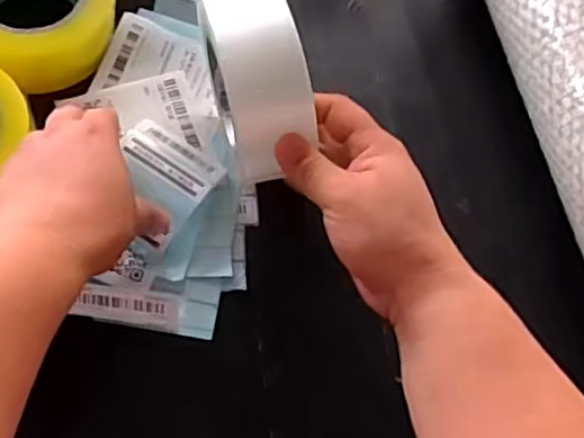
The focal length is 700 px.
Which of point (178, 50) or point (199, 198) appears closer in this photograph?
point (199, 198)

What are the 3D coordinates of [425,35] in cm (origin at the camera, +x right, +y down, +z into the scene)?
(10.6, -15.0, 59.1)

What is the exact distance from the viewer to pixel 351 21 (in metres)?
0.587

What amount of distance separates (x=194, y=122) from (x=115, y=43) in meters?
0.086

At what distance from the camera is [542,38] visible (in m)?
0.519

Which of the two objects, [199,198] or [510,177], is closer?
[199,198]

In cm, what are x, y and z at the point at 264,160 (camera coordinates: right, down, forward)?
(-1.7, -3.5, 41.5)

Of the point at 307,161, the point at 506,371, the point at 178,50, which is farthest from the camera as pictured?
the point at 178,50

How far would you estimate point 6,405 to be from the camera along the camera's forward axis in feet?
0.937

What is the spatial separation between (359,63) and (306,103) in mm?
181

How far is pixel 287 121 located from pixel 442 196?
6.77 inches

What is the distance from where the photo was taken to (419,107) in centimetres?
55.8

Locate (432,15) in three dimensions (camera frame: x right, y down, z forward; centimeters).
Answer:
(11.3, -16.9, 60.1)

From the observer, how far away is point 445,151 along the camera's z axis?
1.814 ft

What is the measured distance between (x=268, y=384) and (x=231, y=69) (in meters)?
0.192

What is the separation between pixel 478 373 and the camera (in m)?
0.359

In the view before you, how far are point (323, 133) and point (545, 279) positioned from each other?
19.4 centimetres

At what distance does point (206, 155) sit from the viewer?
0.487m

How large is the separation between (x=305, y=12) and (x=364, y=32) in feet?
0.164

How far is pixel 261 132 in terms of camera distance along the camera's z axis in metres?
0.408

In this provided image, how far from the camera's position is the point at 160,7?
20.70 inches

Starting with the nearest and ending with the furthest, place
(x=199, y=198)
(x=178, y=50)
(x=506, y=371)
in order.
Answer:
(x=506, y=371)
(x=199, y=198)
(x=178, y=50)
